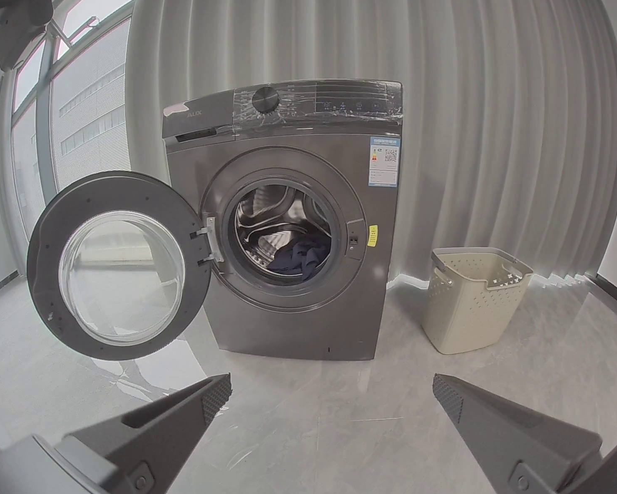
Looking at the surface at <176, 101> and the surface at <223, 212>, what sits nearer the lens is the surface at <223, 212>.
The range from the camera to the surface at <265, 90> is sixteen inches.
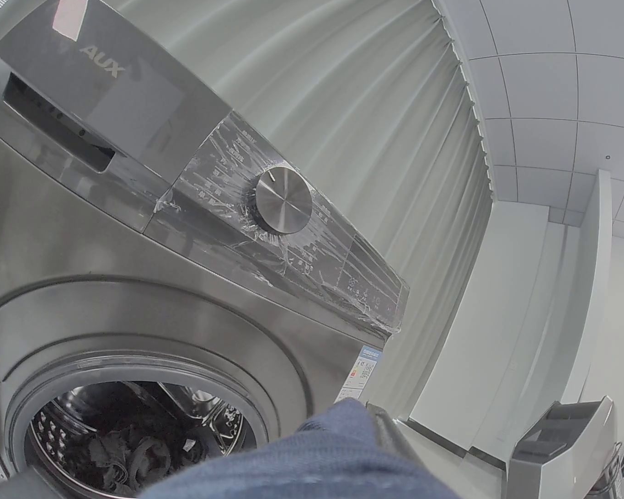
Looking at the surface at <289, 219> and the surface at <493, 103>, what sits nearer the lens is the surface at <289, 219>.
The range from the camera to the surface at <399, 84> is forty-two inches.
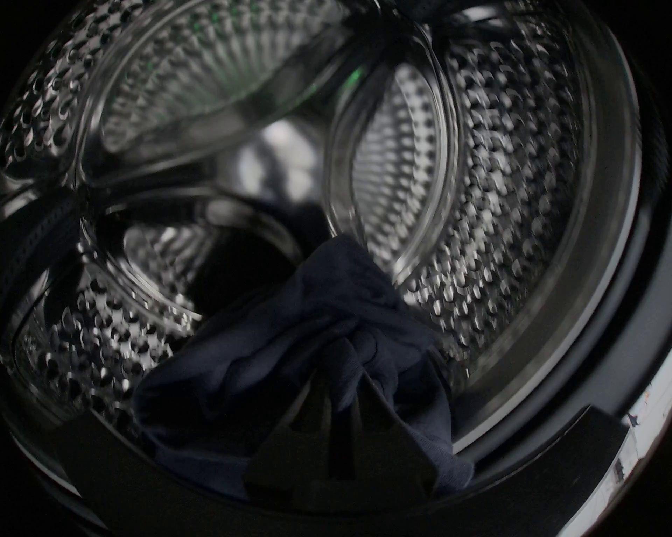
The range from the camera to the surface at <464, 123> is seven inches.
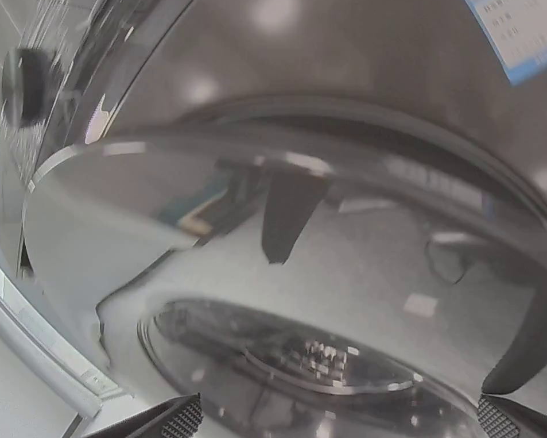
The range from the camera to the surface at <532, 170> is four inches.
